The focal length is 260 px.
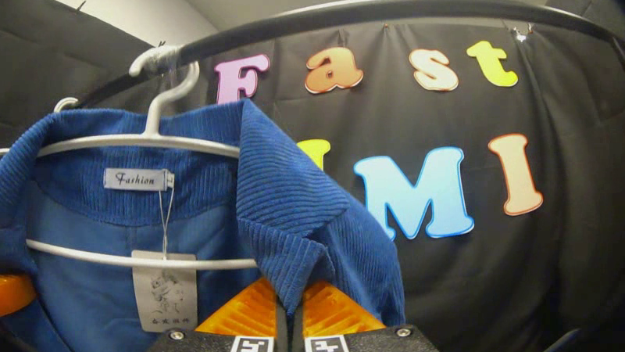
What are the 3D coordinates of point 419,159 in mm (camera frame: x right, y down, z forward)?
(325, -51, 710)

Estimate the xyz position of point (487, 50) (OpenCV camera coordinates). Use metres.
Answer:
(0.754, -0.559, 0.735)

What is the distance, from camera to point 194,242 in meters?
0.16

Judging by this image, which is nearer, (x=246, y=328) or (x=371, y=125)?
(x=246, y=328)

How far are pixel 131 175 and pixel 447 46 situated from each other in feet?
3.60

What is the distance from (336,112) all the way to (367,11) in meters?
0.72

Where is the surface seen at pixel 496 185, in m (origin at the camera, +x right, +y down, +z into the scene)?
(0.573, 0.049, 0.629)

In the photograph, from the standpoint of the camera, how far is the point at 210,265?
0.491 ft

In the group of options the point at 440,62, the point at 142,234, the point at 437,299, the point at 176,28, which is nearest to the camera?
the point at 142,234

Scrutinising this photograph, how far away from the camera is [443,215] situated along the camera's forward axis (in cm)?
64.9

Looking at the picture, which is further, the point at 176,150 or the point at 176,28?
the point at 176,28

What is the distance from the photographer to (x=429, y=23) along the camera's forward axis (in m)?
0.83

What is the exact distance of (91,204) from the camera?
0.410 ft

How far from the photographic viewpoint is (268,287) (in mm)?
118

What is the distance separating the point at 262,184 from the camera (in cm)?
12.5

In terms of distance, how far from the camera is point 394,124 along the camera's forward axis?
2.481ft

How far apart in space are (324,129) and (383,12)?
27.83 inches

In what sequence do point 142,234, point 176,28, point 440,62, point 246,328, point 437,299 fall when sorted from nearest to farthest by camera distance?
point 246,328 → point 142,234 → point 437,299 → point 440,62 → point 176,28

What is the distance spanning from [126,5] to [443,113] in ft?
7.27

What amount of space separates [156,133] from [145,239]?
86 mm

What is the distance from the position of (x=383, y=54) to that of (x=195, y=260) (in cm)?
96.3

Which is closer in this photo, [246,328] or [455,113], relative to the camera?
[246,328]

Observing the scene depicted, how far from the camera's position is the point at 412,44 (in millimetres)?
815
